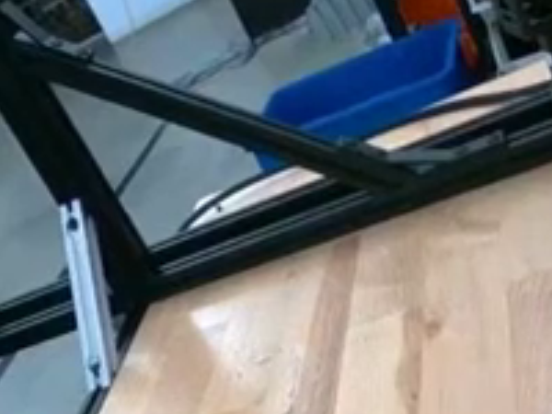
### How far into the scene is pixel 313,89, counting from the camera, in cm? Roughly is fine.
265cm

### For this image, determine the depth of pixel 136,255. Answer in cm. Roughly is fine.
72cm

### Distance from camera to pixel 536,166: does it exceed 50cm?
Yes

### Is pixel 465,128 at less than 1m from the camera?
Yes

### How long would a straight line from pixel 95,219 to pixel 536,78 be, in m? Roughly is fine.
0.35m

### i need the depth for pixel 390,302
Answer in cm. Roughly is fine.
57cm

